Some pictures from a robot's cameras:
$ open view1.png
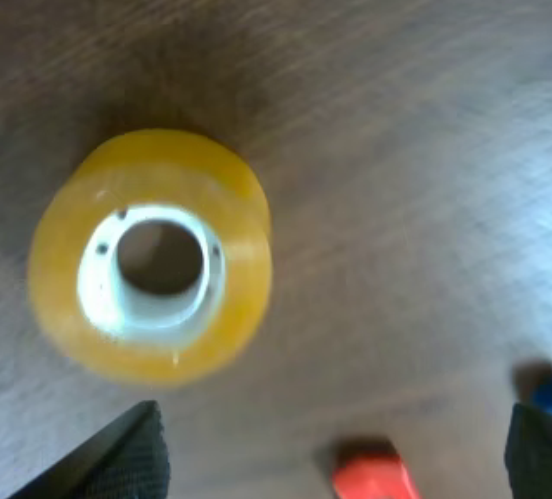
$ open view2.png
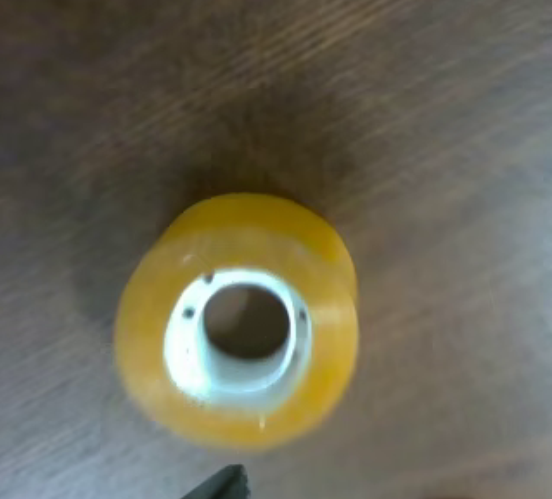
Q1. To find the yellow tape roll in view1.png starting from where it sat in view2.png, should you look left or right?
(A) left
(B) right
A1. A

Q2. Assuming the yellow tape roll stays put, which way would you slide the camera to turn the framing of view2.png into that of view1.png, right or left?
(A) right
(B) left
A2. A

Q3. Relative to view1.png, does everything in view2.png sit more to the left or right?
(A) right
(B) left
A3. A

